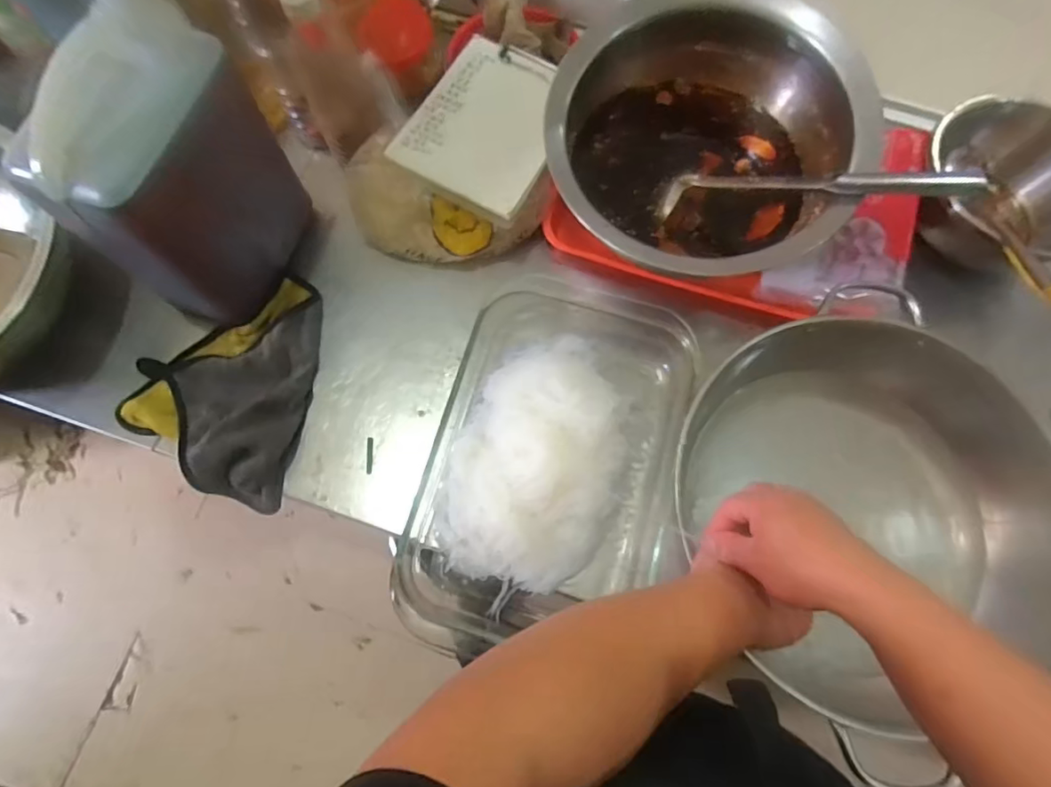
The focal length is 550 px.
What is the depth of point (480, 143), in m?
0.614
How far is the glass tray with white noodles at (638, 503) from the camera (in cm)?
56.5
